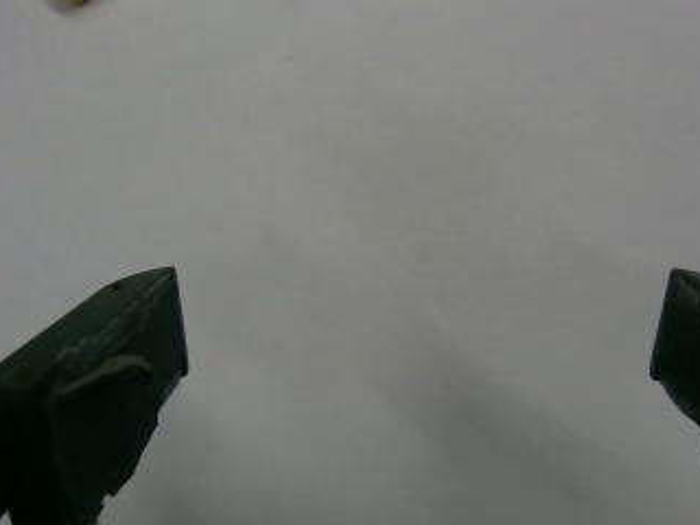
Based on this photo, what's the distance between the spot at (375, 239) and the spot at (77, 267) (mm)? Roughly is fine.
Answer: 107 millimetres.
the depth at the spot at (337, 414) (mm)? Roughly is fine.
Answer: 145 millimetres.
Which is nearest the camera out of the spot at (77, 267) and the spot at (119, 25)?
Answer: The spot at (77, 267).
